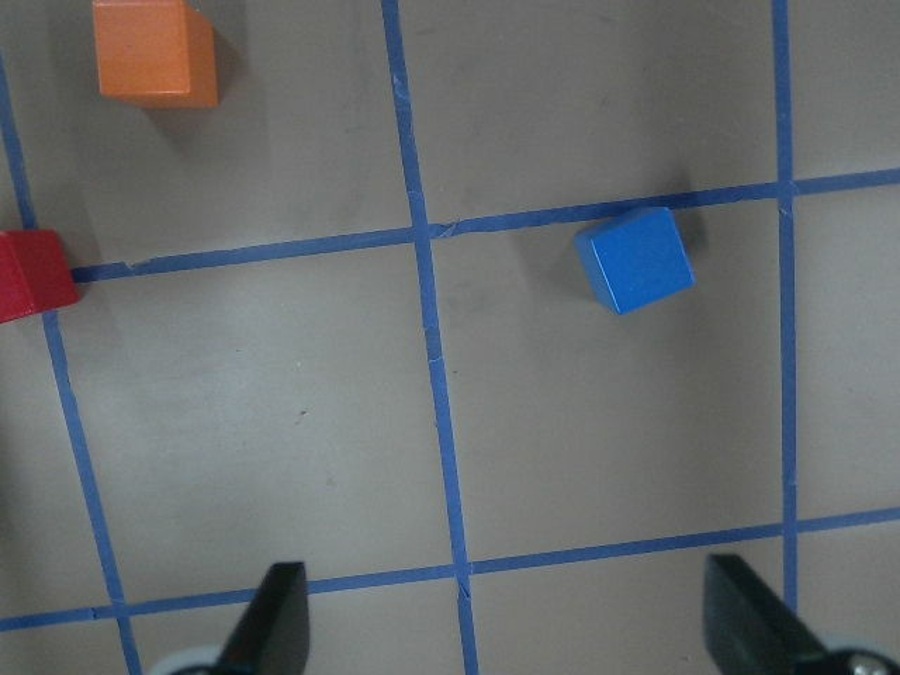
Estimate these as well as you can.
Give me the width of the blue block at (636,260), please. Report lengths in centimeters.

5.8 cm

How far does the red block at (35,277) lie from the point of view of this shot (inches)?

15.1 in

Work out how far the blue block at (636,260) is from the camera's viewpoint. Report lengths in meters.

0.378 m

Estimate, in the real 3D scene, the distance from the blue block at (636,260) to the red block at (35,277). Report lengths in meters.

0.351 m

